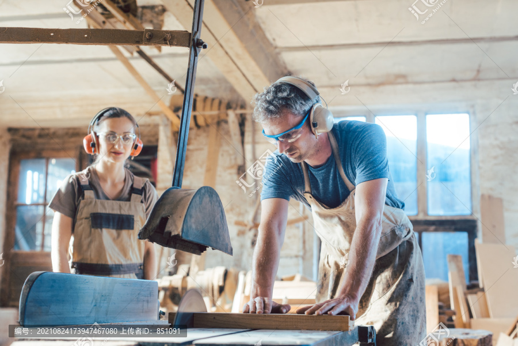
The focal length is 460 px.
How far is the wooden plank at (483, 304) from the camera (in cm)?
554.7
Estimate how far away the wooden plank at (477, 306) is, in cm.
551.6
